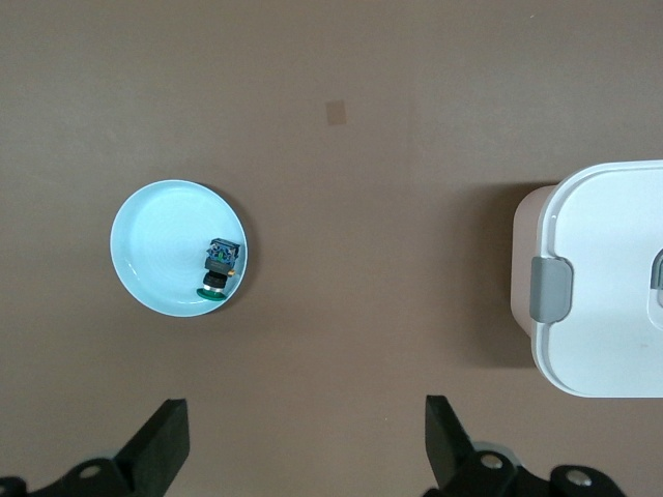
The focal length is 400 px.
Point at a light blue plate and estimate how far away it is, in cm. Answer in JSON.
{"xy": [167, 225], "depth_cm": 54.2}
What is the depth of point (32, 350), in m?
0.58
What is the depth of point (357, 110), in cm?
51.2
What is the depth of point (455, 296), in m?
0.55
